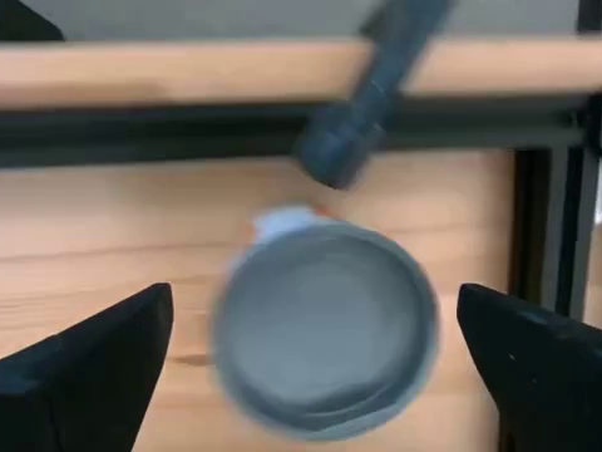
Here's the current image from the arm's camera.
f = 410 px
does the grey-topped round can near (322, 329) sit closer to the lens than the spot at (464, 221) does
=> Yes.
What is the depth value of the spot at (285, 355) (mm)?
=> 127 mm.
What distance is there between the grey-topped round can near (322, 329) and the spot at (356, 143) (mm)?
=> 67 mm.
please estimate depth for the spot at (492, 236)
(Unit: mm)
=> 182 mm.
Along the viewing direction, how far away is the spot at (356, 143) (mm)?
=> 149 mm.
